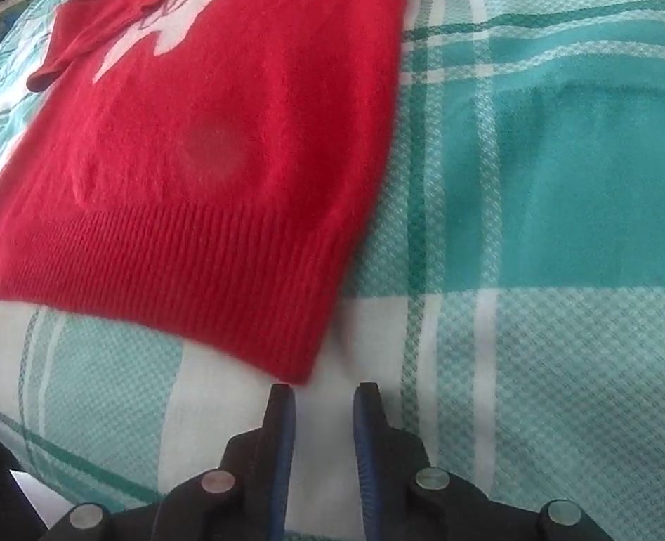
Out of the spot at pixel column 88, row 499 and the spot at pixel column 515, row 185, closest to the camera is the spot at pixel column 515, row 185.
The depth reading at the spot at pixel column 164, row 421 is 12.1cm.
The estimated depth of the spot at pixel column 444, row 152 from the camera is 11.1cm.
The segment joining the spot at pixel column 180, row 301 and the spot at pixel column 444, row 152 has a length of 9.1cm.
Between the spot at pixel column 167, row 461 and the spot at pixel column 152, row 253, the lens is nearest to the spot at pixel column 167, row 461.
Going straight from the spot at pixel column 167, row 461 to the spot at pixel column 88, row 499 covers 5.4cm.
